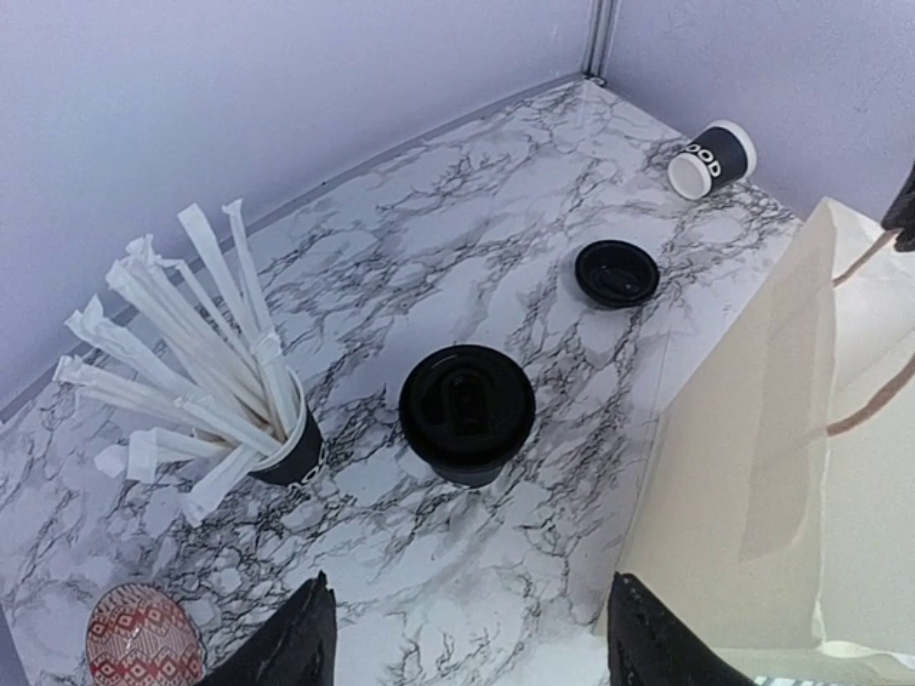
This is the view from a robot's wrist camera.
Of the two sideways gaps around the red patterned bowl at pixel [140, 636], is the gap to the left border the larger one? no
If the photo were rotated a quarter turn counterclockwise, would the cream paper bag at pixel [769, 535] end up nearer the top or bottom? top
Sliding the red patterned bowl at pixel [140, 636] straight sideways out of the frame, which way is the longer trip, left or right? right
